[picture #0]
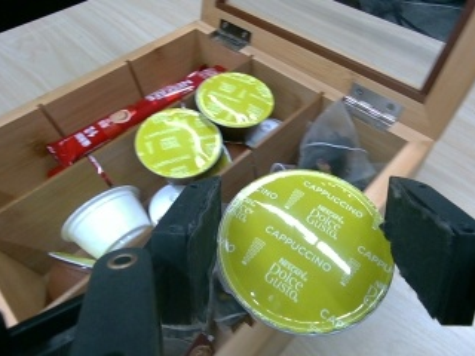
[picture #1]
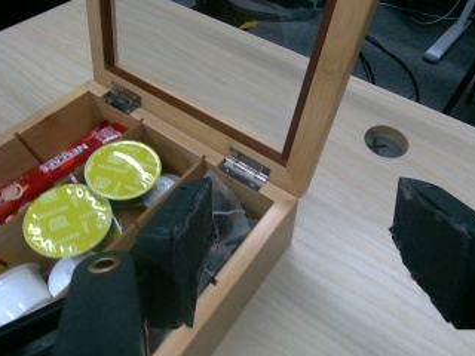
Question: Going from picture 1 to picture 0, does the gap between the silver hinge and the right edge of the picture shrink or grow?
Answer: Shrink.

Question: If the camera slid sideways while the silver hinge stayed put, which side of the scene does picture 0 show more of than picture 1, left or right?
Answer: Left.

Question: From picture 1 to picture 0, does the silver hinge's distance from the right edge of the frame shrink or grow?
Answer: Shrink.

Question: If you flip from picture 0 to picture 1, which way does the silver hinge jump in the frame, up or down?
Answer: Down.

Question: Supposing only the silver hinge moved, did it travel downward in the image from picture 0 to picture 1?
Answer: Yes.

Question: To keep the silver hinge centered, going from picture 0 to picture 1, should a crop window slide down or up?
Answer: Down.

